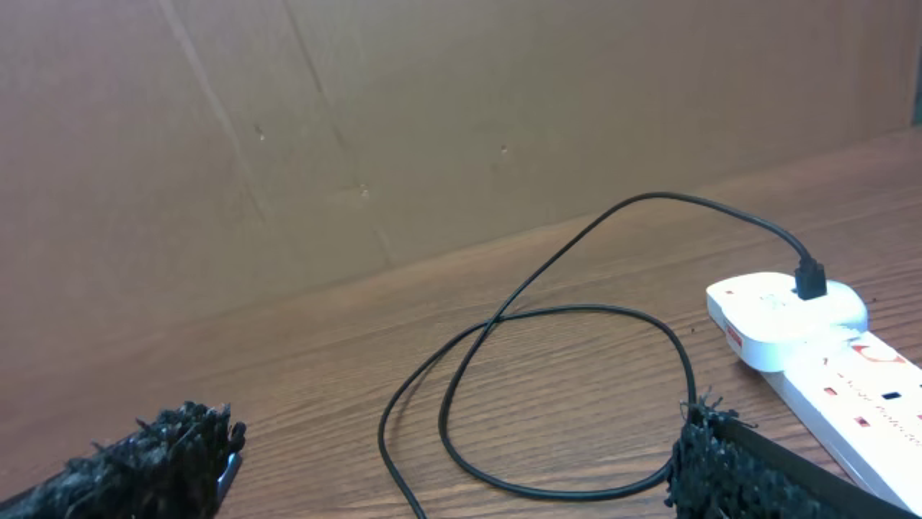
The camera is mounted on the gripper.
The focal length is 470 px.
camera-to-white power strip distance: 25.8 cm
the white power strip lateral displacement from the jaws: right by 21.5 cm
